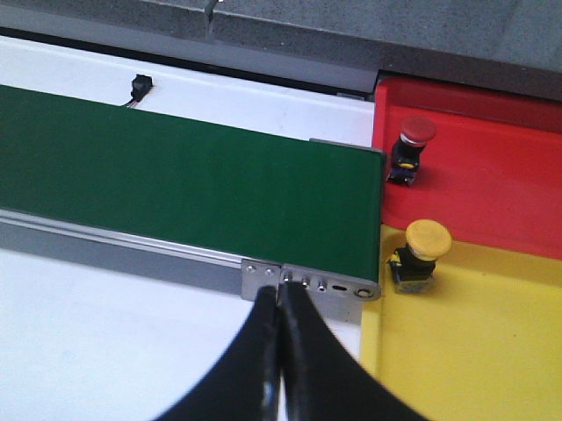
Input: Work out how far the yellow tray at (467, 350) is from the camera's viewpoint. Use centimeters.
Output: 38.0 cm.
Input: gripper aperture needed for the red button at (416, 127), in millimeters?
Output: 36 mm.
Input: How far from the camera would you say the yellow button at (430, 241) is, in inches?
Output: 14.2 in.
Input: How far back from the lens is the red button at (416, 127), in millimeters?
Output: 449 mm.
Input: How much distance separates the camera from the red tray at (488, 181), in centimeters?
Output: 51.0 cm.
